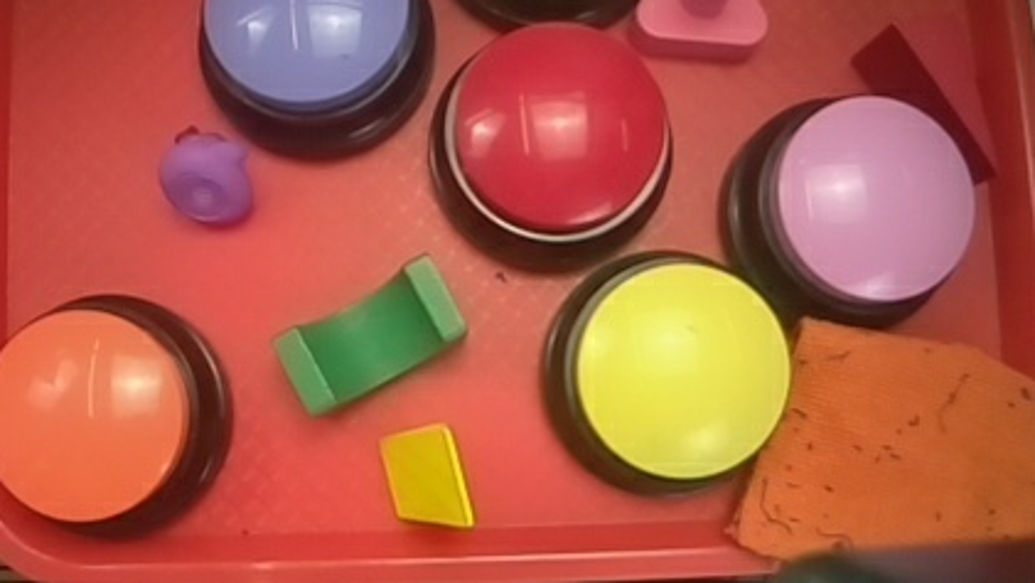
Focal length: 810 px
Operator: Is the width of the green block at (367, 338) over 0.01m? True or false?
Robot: True
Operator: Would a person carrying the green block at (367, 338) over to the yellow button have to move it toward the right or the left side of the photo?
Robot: right
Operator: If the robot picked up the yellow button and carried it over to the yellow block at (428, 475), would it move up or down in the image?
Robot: down
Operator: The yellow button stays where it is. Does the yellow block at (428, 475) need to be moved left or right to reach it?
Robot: right
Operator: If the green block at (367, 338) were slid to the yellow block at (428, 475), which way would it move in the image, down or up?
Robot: down
